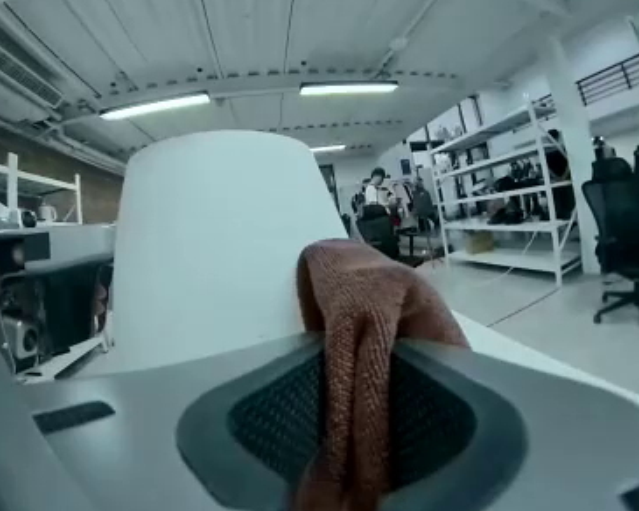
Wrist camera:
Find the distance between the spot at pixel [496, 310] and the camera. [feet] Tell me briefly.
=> Close to 6.8 ft.
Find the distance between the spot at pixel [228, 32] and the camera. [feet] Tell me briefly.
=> Close to 6.1 ft.
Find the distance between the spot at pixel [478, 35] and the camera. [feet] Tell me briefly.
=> Close to 6.6 ft.
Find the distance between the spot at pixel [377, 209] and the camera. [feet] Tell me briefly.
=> Close to 10.3 ft.
